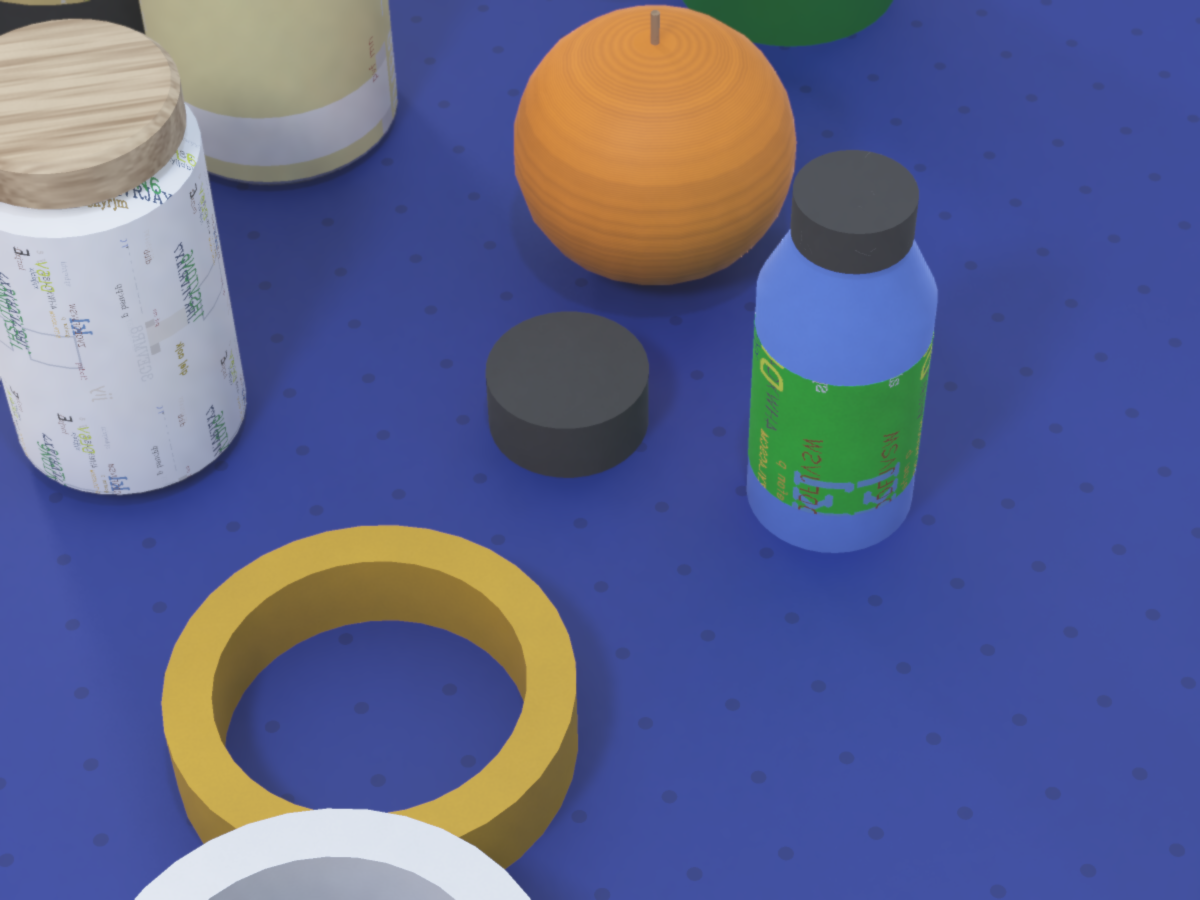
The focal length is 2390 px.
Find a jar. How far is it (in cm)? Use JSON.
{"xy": [110, 264], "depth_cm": 58.2}
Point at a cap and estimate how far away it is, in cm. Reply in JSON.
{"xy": [568, 394], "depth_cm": 64.5}
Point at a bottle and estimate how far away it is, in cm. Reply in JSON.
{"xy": [841, 358], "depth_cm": 57.8}
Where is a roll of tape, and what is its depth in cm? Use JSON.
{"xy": [367, 591], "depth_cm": 61.0}
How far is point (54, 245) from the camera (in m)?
0.574
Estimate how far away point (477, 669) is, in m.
0.608
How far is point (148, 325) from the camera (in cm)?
60.1
